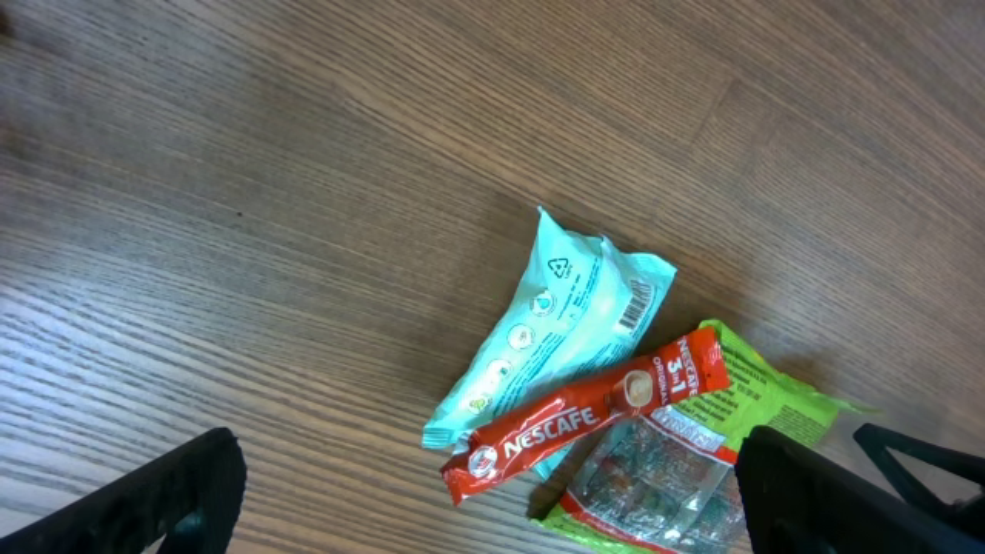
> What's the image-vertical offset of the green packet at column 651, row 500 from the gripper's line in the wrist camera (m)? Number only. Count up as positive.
-0.170
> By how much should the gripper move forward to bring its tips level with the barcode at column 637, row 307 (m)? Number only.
0.138
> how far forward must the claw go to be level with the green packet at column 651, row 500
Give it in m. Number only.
0.131
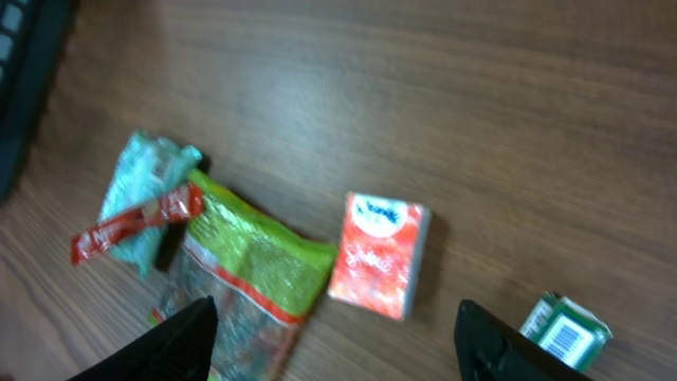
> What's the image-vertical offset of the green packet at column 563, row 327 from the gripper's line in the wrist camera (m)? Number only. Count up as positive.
-0.066
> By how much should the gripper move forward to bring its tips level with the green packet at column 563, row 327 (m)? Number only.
0.058
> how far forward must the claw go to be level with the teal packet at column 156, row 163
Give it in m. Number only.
0.219
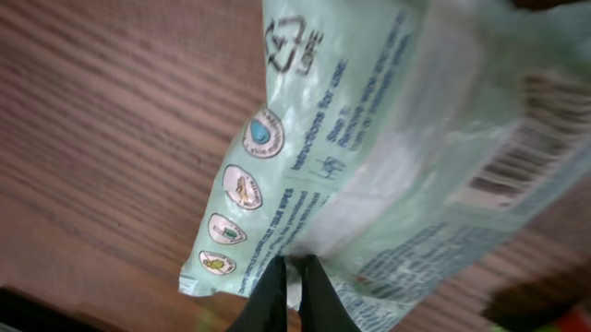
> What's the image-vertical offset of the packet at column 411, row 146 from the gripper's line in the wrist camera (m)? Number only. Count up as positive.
+0.042
